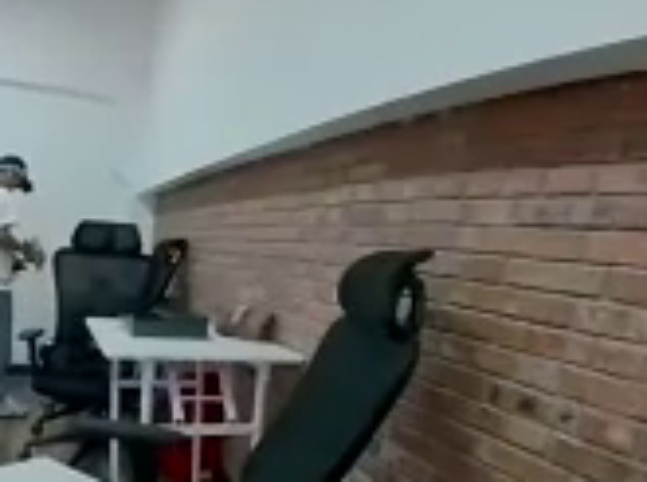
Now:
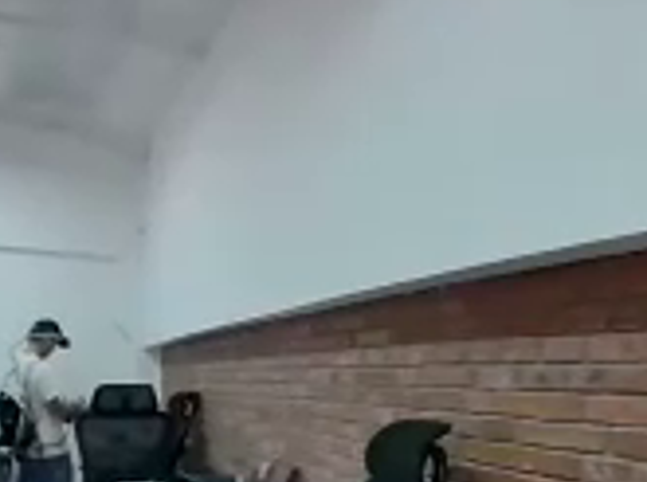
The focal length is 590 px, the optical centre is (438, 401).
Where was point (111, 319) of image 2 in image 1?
[106, 162]
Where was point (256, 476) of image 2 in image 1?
[230, 319]
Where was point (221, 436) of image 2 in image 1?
[204, 284]
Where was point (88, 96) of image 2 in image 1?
out of view
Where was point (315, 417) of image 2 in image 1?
[299, 261]
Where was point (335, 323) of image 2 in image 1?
[329, 158]
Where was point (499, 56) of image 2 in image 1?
out of view
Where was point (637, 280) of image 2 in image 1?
out of view
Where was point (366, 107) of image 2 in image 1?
out of view
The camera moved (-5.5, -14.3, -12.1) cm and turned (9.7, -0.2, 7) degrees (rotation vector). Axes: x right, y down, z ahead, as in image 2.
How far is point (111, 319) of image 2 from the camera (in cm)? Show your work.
Same point in image 1: (106, 162)
Lens distortion: too large to triangulate
Estimated depth ≈ 427.1 cm
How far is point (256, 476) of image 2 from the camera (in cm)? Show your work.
Same point in image 1: (230, 319)
Lens distortion: too large to triangulate
Estimated depth ≈ 220.1 cm
